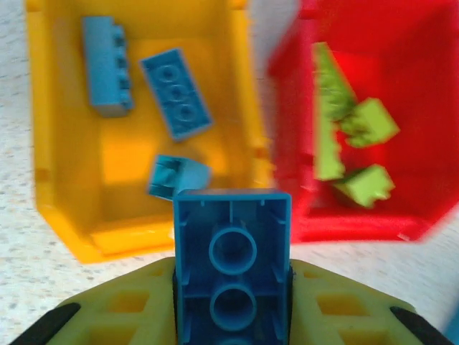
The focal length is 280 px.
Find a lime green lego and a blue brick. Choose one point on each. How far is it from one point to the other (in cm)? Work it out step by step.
Lime green lego: at (368, 185), depth ≈ 21.3 cm
Blue brick: at (182, 106), depth ≈ 20.5 cm
Gap in the image plane ≈ 15.3 cm
Depth gap = 21.3 − 20.5 = 0.8 cm
Distance = √(gap in the image plane² + depth gap²) = √(15.3² + 0.8²) = 15.3 cm
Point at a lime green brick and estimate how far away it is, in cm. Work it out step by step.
Location: (337, 93)
Opposite edges: (323, 42), (342, 118)
Span in pixels = √((342 − 323)² + (118 − 42)²) = 78 px
Real span ≈ 6.7 cm
Depth = focal length × real span / span in pixels = 280 × 6.7 / 78 = 24.1 cm
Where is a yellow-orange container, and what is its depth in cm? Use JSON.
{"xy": [95, 159], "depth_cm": 20.0}
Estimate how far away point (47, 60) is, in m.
0.144
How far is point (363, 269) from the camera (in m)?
0.242
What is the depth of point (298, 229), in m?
0.186
